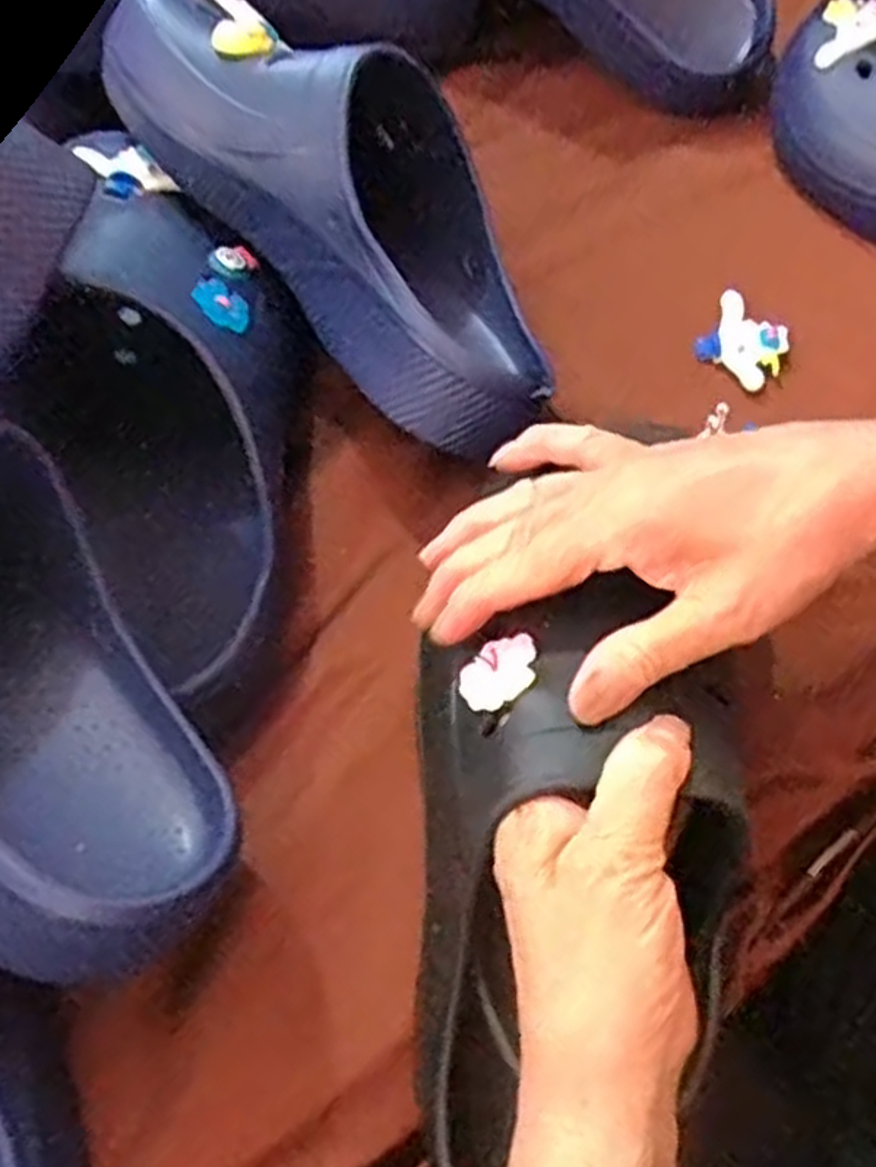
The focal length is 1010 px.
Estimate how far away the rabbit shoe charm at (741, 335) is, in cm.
48.1
